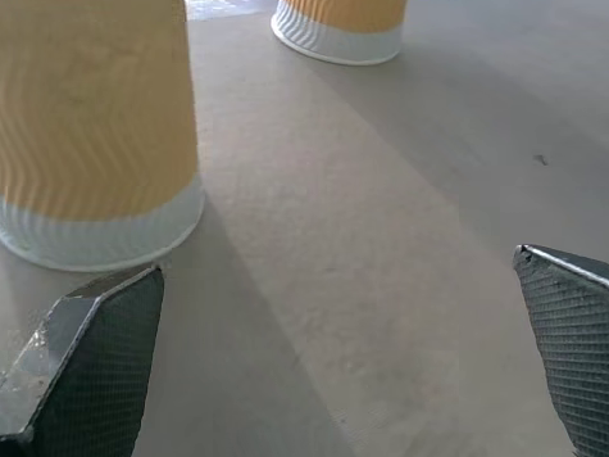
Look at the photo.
[request] How far away from the viewer does point (160, 117) sit, in millimeters?
[reply] 144
[request] Is the camera more than 200 mm away from point (494, 16)? Answer yes or no.
[reply] Yes.
[request] Point (414, 294) is how far from the camera, in millimeters?
[reply] 172
